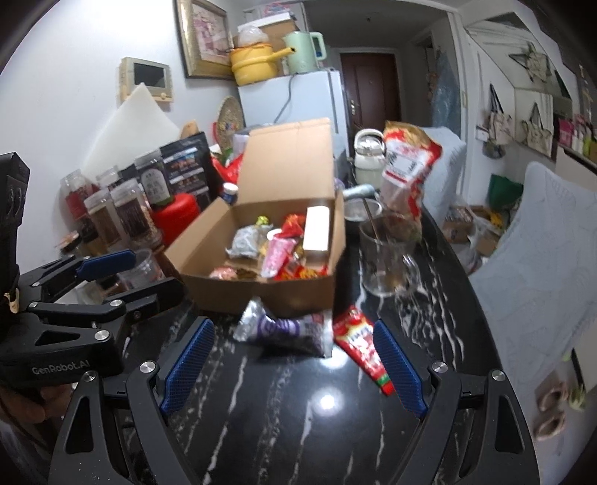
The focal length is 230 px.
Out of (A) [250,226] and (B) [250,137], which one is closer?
(A) [250,226]

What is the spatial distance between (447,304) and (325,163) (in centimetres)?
37.5

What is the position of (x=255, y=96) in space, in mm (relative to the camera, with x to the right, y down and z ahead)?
(-189, -785, 937)

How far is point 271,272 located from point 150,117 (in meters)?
0.600

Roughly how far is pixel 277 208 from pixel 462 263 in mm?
1499

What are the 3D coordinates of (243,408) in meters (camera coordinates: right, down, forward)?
(-0.062, 0.188, 0.231)

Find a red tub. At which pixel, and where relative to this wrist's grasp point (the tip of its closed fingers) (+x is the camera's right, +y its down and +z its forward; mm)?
(175,216), offset (-234, -111, 276)

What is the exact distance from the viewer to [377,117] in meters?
3.122

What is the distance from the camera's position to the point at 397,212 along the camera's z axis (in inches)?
16.33

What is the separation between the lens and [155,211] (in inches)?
15.49

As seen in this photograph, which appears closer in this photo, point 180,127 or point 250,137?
point 250,137

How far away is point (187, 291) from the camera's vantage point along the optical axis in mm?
422

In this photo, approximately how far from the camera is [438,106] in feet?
4.740

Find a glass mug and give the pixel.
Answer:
[388, 261]

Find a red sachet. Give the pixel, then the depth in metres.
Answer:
[362, 347], 0.269 metres

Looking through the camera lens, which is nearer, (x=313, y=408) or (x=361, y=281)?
(x=313, y=408)

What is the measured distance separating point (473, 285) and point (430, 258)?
329 millimetres

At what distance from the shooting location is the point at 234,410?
22.8 cm

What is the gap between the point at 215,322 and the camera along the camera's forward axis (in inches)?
13.85

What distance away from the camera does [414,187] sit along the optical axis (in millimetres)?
379
